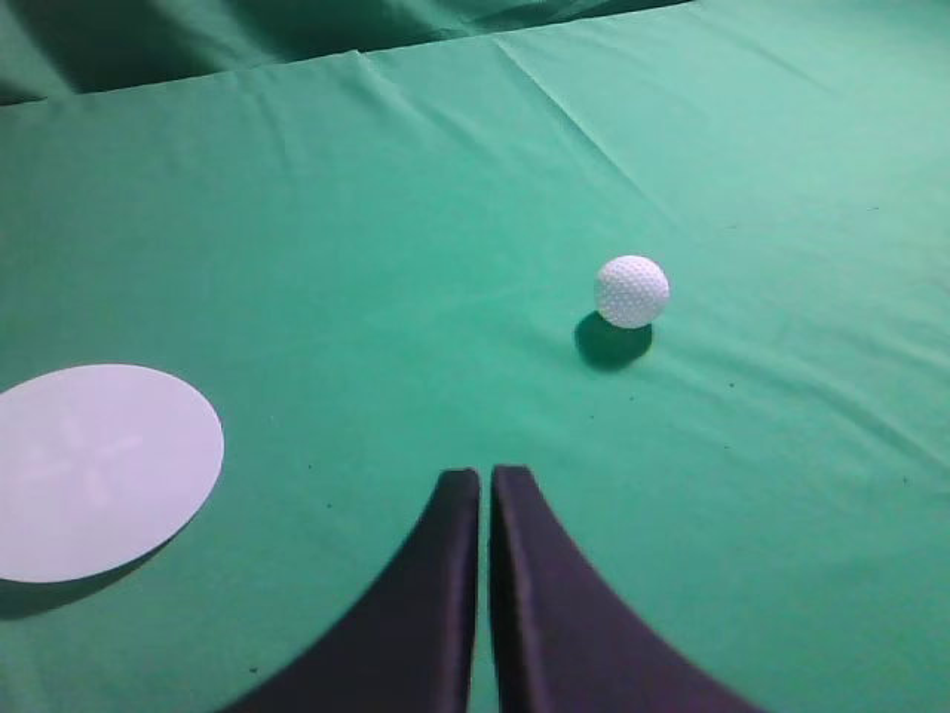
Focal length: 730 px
Query: Rotate the picture 90 degrees anticlockwise: which edge, top or bottom, is the ball now closer to?
Result: top
Query: From the middle of the image, which direction, right or left, should a sideways sweep go so that it meets the ball on its way to the border?
Result: right
